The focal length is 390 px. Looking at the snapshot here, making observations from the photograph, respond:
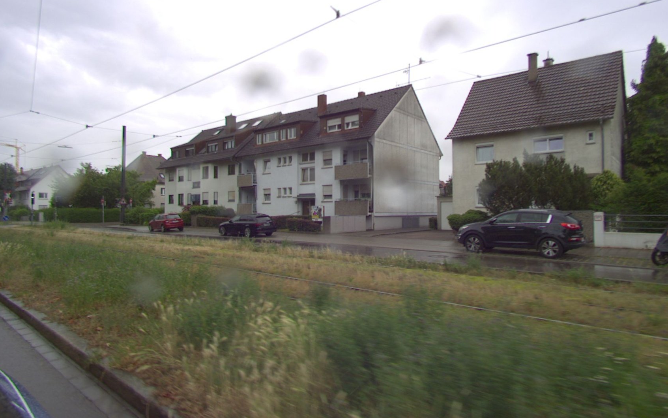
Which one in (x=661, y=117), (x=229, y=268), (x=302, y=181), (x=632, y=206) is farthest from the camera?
(x=302, y=181)

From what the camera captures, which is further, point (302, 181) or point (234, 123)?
point (234, 123)

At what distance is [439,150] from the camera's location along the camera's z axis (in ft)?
124

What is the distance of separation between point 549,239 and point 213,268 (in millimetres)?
11206

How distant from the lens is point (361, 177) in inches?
1162

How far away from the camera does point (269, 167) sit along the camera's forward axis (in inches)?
1487

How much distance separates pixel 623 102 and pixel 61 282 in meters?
30.6

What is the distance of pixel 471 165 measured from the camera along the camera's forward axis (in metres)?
24.7

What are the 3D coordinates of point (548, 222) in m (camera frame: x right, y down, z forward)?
(7.38, 0.46, 13.62)

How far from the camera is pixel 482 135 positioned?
2398 cm

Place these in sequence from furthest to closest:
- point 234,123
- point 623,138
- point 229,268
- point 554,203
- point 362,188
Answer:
point 234,123, point 362,188, point 623,138, point 554,203, point 229,268

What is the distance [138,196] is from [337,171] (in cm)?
4575

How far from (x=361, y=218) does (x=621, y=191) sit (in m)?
16.5

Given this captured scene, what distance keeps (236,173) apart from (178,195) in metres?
10.4

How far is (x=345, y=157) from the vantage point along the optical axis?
106 ft

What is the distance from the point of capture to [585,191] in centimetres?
1742

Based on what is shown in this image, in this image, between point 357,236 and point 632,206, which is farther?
point 357,236

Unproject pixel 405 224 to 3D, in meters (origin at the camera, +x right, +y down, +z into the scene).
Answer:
(5.87, 1.21, 32.74)

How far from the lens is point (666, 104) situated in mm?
22359

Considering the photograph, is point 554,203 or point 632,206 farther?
point 554,203

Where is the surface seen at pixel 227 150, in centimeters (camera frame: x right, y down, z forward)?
(-1169, -617, 4279)

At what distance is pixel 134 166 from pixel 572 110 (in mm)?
75402

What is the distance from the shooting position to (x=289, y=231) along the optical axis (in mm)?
28223
